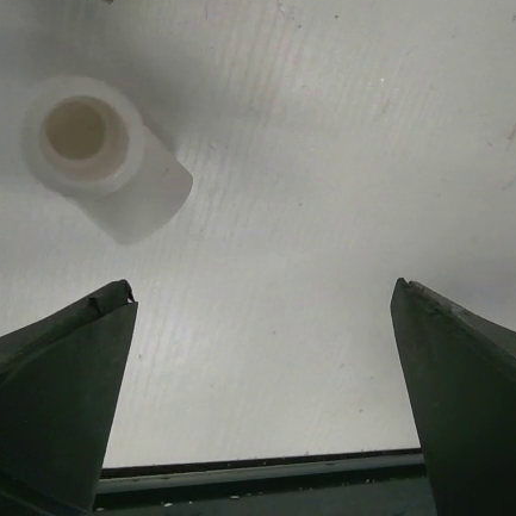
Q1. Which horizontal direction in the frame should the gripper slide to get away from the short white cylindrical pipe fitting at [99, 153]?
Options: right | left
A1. right

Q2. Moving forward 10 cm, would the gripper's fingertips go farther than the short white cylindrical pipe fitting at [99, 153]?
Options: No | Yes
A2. Yes

